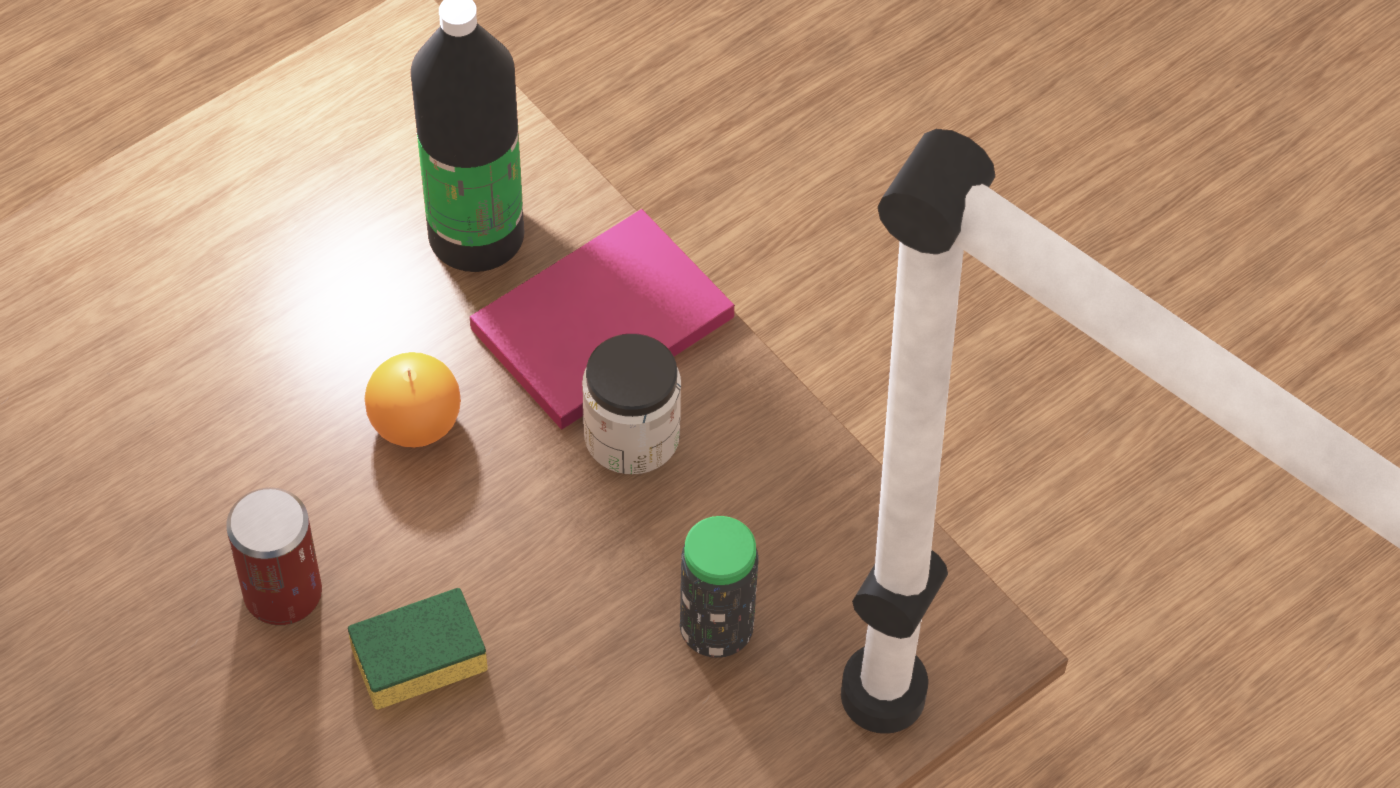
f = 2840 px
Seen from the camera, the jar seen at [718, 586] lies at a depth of 7 ft.
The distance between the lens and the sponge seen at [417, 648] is 8 ft.
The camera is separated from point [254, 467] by 8 ft.
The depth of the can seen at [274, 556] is 7 ft.
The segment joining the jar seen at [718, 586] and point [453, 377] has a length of 1 ft.
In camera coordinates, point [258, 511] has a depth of 8 ft.
